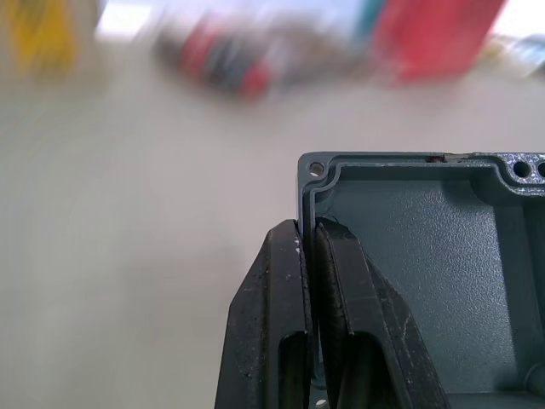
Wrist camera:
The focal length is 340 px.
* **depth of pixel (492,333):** 10 centimetres
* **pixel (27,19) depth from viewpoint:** 33 centimetres
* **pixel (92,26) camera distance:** 36 centimetres
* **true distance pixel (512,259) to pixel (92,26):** 43 centimetres
